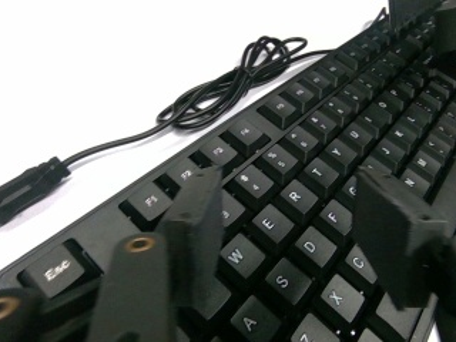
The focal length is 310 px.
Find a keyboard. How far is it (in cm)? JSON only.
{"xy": [396, 110], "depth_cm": 19.0}
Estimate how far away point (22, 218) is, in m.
0.130
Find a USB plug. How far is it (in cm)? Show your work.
Position in the image: (7, 200)
Opposite edges: (3, 185), (18, 213)
Size in the image = √((18 − 3)² + (213 − 185)²) = 32 px
Actual size ≈ 1.3 cm
Distance = focal length × actual size / size in the image = 310 × 1.3 / 32 = 12.6 cm
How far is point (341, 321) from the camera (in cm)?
11.1
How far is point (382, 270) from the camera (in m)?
0.081
